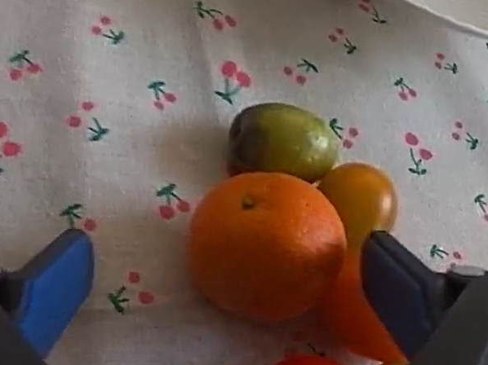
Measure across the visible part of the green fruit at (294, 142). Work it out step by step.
Actual size ≈ 3.6 cm
Edge pixels: (228, 135), (338, 147)
Size in pixels = √((338 − 228)² + (147 − 135)²) = 111 px
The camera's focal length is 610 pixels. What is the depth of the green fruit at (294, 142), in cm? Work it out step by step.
Depth = focal length × actual size ÷ size in pixels = 610 × 3.6 ÷ 111 = 19.8 cm
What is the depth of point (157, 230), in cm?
18.2
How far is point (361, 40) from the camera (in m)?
0.27
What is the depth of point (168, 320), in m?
0.17
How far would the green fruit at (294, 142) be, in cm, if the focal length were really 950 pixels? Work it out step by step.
Depth = focal length × actual size ÷ size in pixels = 950 × 3.6 ÷ 111 = 30.8 cm
